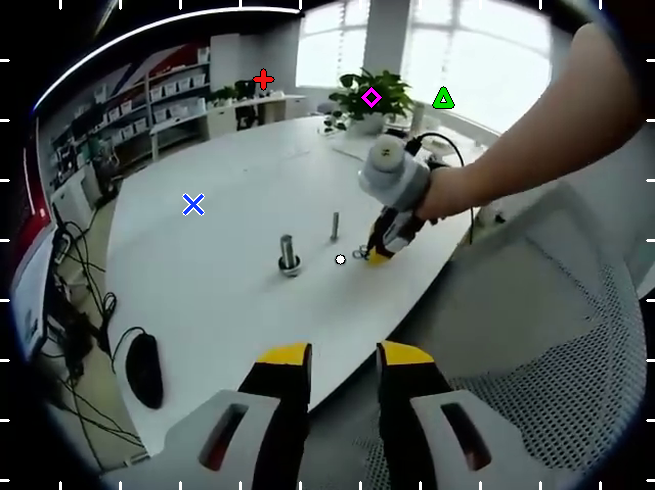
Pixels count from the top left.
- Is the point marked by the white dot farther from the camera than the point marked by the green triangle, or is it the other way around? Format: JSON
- {"value": "point marked by the green triangle"}
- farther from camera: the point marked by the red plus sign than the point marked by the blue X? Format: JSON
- {"value": true}
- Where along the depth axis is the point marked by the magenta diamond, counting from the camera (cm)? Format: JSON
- {"value_cm": 81}
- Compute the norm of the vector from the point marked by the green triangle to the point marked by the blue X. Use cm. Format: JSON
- {"value_cm": 276}
